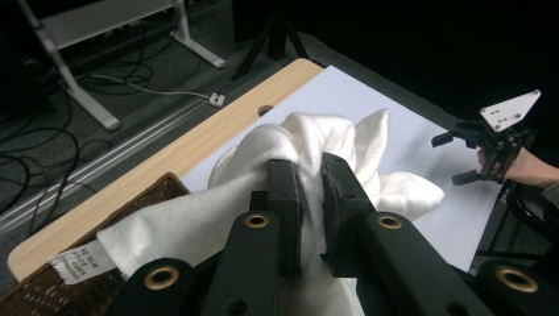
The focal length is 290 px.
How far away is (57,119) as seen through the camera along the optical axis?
1.461 meters

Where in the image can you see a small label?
(79, 262)

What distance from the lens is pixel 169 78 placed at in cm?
172.3

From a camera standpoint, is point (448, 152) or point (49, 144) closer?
point (448, 152)

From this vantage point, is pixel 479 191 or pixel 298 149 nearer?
pixel 298 149

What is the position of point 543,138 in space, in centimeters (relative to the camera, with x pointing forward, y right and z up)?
(138.6, 128.9, 9.5)

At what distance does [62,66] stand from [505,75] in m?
2.144

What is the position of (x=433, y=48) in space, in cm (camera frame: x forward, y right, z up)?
(147.6, 79.6, 57.4)

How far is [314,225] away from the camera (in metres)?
0.092

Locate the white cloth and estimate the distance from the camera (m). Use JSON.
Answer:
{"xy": [310, 142], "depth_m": 0.109}

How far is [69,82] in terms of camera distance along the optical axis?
4.832 feet

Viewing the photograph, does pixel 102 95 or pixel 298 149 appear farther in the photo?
pixel 102 95

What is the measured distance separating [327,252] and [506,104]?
1.775 feet

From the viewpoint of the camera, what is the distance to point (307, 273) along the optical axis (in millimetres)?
90

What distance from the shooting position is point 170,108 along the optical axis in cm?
157.5

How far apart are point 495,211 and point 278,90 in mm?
1247

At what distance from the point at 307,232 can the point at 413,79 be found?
1805 millimetres

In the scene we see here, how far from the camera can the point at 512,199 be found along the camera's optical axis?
91.3 centimetres

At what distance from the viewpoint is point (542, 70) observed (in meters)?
1.235
